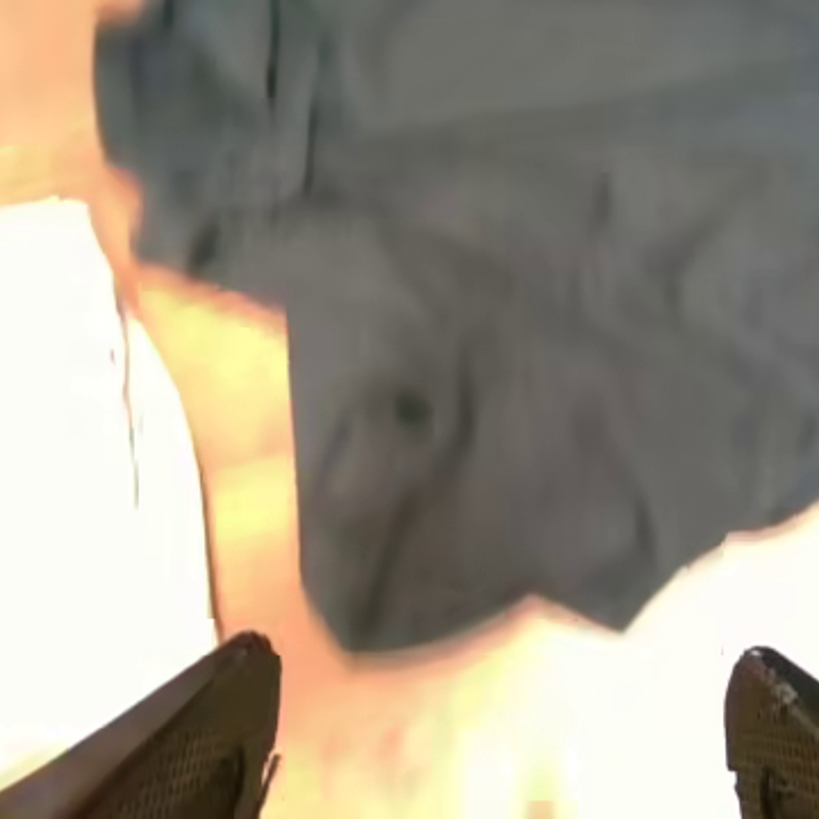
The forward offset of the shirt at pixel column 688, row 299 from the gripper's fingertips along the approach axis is 0.318 m.
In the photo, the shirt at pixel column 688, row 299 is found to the right of the gripper.
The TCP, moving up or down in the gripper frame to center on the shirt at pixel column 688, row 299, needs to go 0.050 m down.
